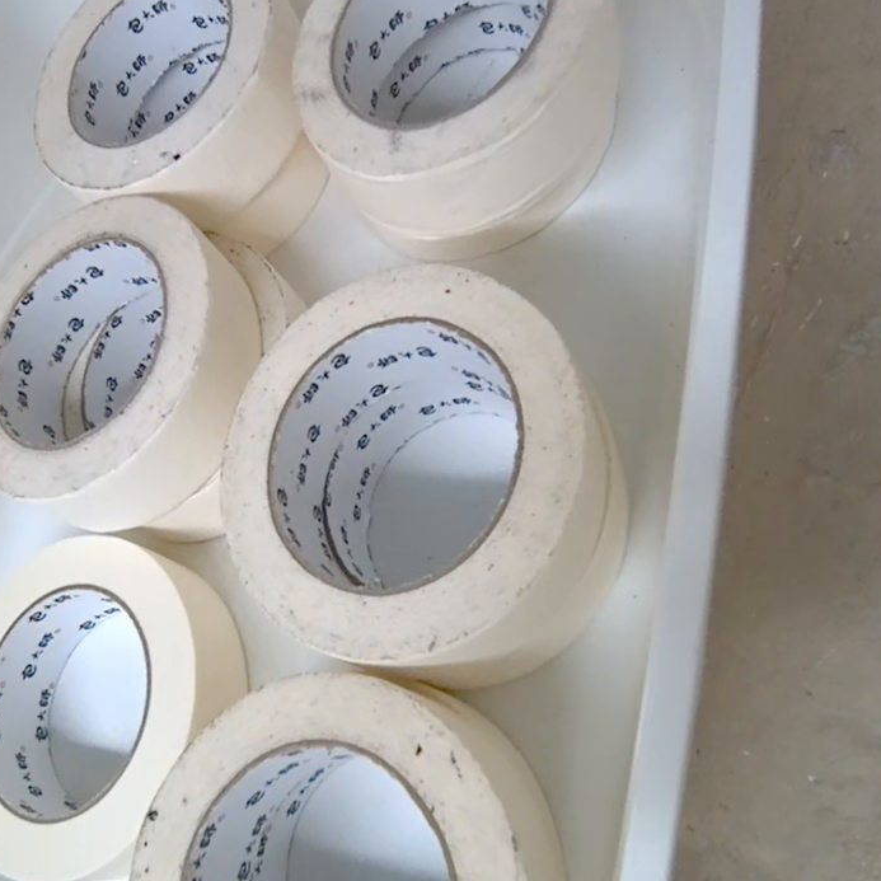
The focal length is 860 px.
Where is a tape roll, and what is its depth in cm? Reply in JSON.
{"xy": [459, 26], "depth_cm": 35.9}
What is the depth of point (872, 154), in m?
0.298
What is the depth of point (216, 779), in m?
0.243
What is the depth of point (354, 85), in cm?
32.4
